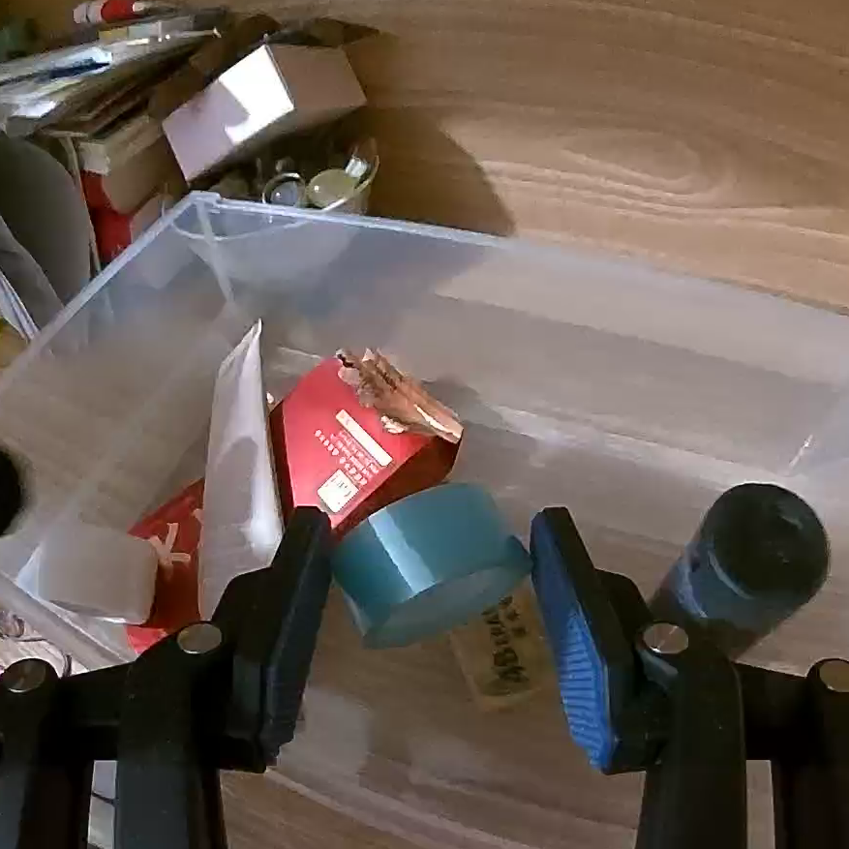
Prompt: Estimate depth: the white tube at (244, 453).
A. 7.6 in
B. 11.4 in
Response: A. 7.6 in

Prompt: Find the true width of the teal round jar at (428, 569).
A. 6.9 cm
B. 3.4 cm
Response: B. 3.4 cm

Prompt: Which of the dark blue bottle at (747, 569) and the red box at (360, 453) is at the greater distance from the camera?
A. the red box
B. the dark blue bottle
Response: A. the red box

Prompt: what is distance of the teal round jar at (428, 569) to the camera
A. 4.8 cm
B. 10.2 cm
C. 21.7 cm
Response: B. 10.2 cm

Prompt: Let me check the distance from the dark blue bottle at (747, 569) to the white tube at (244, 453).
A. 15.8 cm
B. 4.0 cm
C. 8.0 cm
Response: A. 15.8 cm

